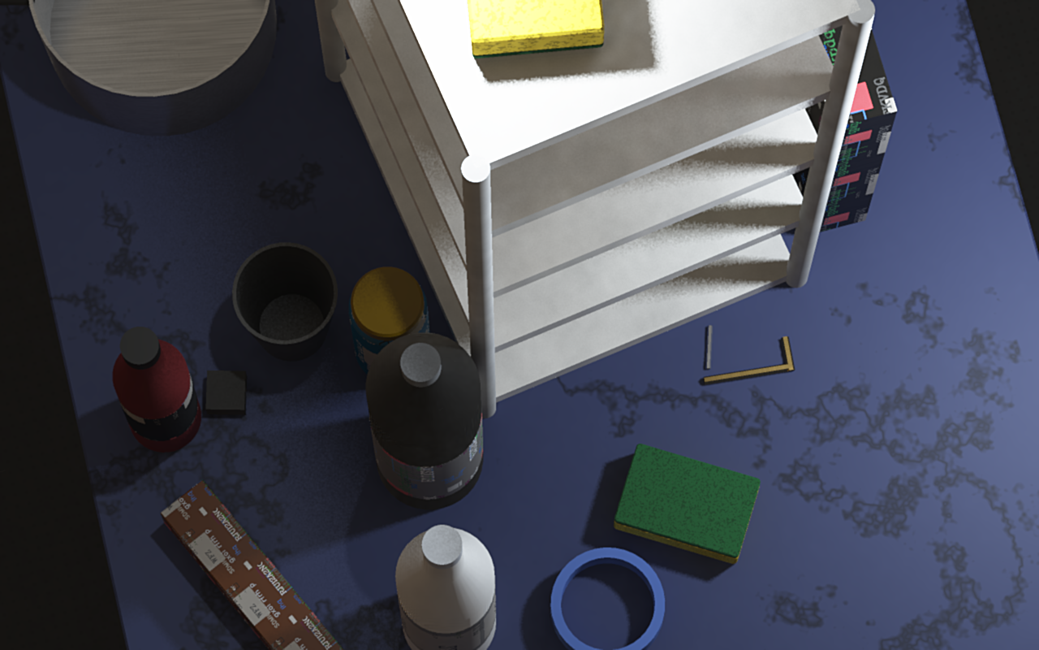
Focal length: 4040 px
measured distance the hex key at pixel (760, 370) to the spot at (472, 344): 0.32 metres.
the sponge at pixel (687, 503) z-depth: 3.27 metres.
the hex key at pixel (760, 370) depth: 3.32 metres.
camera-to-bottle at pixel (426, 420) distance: 3.06 metres.
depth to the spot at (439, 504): 3.28 metres.
